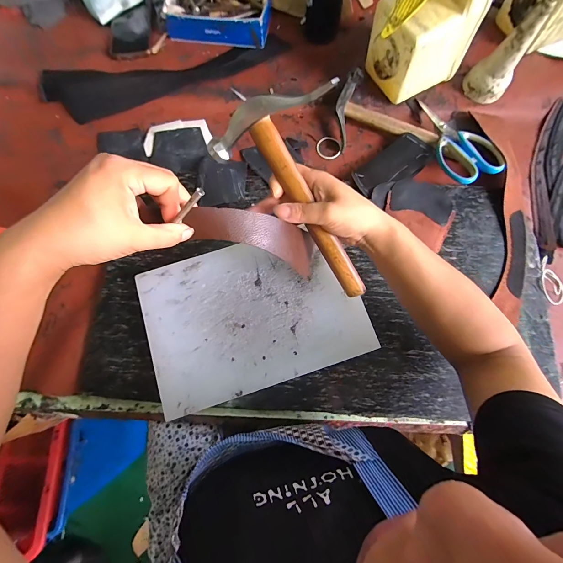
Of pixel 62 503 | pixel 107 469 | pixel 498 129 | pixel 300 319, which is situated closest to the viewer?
pixel 300 319

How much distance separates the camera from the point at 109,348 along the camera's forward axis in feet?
1.391

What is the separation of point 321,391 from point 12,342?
33.4 cm

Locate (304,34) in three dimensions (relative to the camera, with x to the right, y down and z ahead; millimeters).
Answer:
(45, -488, 588)

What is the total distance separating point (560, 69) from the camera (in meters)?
0.550

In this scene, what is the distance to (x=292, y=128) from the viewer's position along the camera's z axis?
534 millimetres

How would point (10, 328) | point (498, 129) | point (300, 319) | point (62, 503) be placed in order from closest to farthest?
point (10, 328) → point (300, 319) → point (498, 129) → point (62, 503)

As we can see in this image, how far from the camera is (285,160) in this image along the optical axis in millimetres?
302

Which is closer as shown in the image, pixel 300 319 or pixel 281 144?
pixel 281 144

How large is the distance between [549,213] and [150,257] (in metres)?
0.645

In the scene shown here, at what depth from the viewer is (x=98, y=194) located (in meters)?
0.215

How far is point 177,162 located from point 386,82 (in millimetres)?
386

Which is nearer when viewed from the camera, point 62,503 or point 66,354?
point 66,354

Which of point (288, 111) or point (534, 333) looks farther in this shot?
point (288, 111)

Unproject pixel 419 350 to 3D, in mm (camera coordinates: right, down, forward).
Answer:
(195, 98, 420)

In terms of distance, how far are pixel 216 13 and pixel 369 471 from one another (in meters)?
0.748

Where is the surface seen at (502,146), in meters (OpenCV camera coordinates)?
(0.386, -0.237, 0.520)

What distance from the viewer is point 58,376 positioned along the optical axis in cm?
42.8

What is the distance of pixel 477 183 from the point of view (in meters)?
0.482

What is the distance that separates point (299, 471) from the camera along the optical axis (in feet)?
0.910

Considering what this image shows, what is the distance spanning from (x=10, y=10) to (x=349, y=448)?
3.160 ft

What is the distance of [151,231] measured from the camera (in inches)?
9.54

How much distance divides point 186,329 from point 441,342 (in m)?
0.319
